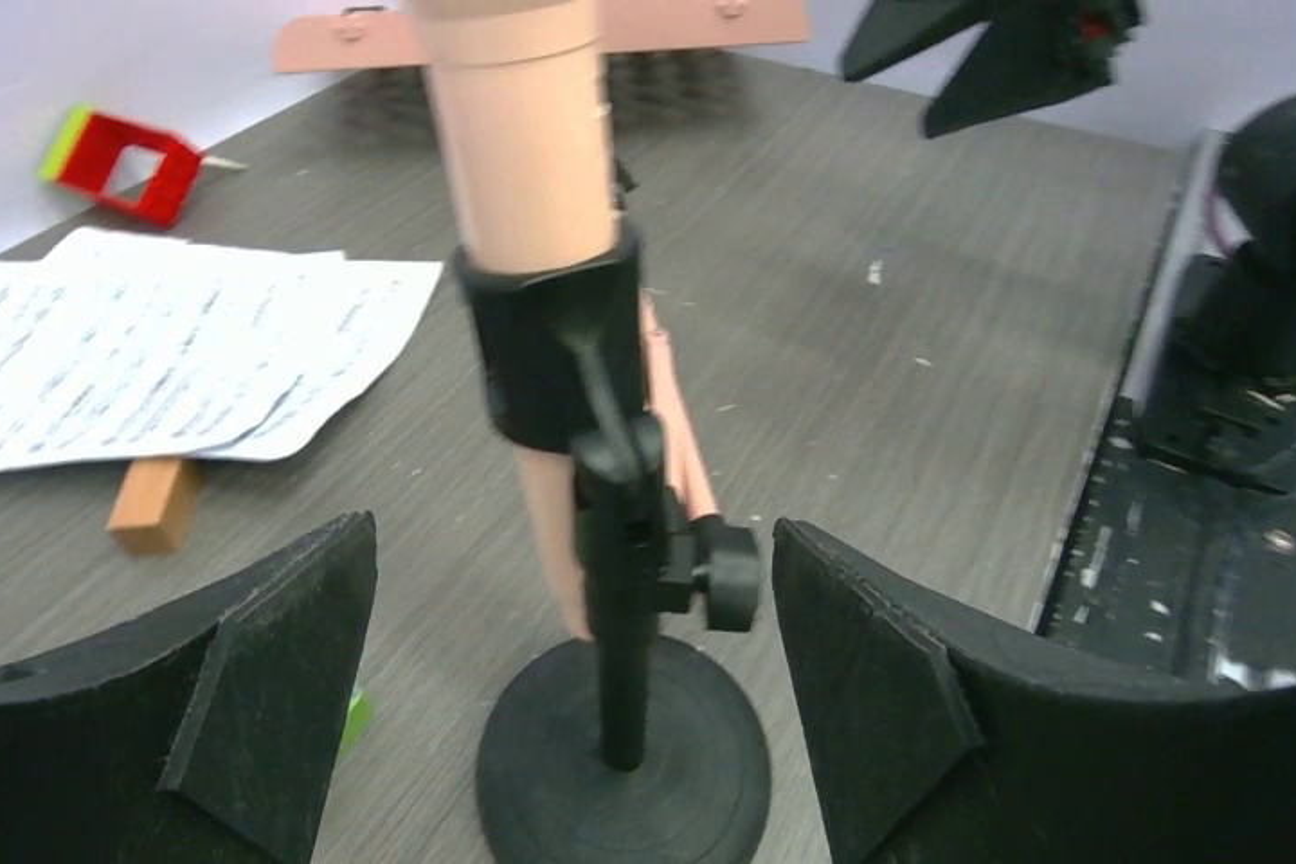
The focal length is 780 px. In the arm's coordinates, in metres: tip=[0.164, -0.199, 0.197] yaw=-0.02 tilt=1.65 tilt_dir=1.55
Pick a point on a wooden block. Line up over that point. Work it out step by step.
Wooden block: at (148, 522)
Going straight down, the gripper lands at: (597, 835)
Error right in the image ≈ -0.210 m
Error up in the image ≈ 0.134 m
Image right, in the arm's axes = (cos(yaw), sin(yaw)) = (cos(-0.02), sin(-0.02)) = (1.000, -0.020)
Image up, in the arm's axes = (-sin(yaw), cos(yaw)) = (0.020, 1.000)
Move = error right × image right + error up × image up = -0.210 × (1.000, -0.020) + 0.134 × (0.020, 1.000) = (-0.207, 0.138) m
Target = tip + move = (0.164, -0.199) + (-0.207, 0.138) = (-0.043, -0.061) m
Length of the move = √((-0.207)² + 0.138²) = 0.249 m
Lined up already (within 0.02 m)? 0.249 ≥ 0.02, so no
